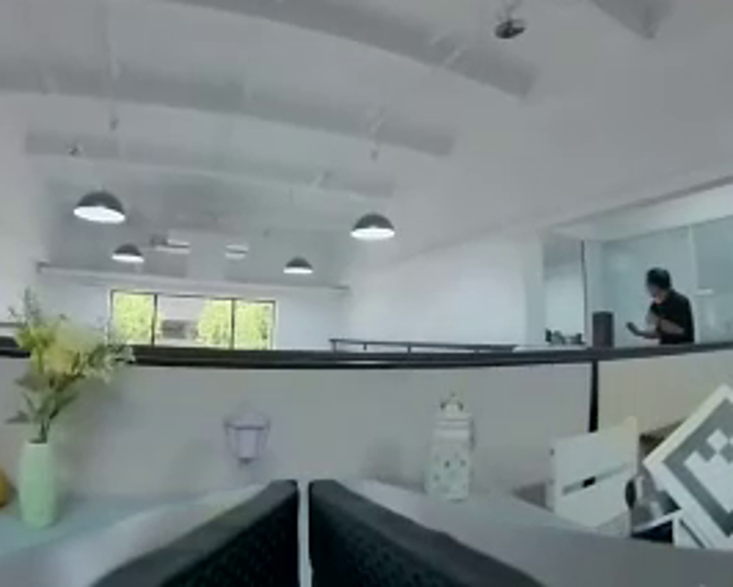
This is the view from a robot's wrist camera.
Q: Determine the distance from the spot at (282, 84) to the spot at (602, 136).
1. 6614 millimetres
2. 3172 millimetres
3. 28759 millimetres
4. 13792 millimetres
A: 2. 3172 millimetres
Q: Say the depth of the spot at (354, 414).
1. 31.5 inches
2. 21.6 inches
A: 1. 31.5 inches
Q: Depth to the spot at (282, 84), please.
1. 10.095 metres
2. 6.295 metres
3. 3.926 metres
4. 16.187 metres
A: 3. 3.926 metres
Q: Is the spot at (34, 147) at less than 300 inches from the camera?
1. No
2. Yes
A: 2. Yes
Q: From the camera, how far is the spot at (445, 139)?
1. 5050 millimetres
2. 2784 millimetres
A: 1. 5050 millimetres
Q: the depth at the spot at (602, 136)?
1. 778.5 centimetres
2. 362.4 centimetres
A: 2. 362.4 centimetres
